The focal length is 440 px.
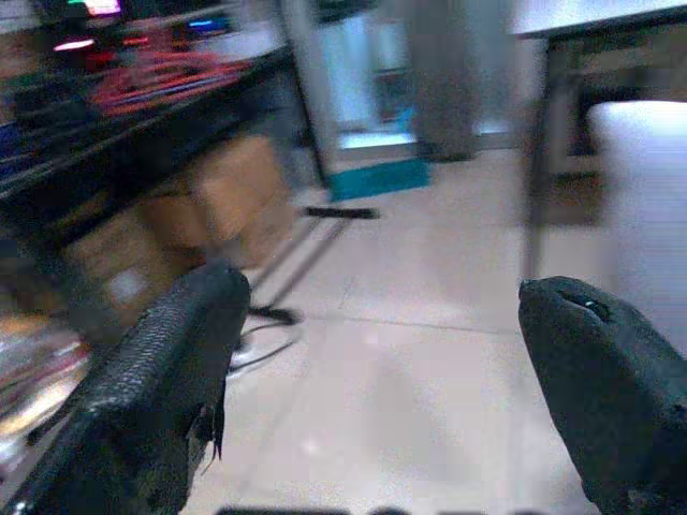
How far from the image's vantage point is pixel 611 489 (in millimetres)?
71

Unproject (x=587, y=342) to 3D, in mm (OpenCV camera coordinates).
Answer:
(41, 15, 75)

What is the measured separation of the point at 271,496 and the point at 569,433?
978 mm

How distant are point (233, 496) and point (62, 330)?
53.2 cm

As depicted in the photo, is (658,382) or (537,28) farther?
(537,28)

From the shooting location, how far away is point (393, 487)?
88.0 centimetres

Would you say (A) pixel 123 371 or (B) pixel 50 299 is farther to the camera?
(B) pixel 50 299

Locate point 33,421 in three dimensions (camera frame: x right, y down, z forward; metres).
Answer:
(-0.651, 0.339, 0.902)

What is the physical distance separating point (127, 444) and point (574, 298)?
0.080 metres

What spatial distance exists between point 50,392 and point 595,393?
1.125m

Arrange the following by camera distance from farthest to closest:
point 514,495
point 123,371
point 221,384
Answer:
1. point 514,495
2. point 221,384
3. point 123,371

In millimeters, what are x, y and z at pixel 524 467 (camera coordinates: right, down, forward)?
(346, 415, 864)

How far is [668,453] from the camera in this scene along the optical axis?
0.061 meters

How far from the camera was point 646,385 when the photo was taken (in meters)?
0.063

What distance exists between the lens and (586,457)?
77 mm

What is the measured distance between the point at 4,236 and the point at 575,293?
106.8 cm

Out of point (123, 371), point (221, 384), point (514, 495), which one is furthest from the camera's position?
point (514, 495)

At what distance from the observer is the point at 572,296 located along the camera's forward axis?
0.277 ft

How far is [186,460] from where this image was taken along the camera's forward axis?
0.233 feet

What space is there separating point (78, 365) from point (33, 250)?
27.5cm

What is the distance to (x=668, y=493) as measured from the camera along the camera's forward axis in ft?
0.204

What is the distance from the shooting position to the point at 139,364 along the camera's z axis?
0.062 metres

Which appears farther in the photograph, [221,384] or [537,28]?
[537,28]
